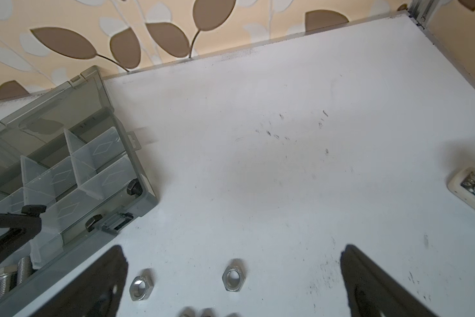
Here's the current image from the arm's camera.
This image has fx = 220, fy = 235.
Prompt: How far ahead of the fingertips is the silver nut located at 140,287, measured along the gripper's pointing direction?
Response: 0.105 meters

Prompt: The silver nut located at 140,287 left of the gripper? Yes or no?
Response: yes

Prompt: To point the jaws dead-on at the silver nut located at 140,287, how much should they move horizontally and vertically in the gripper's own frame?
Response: left by 0.118 meters, down by 0.201 meters

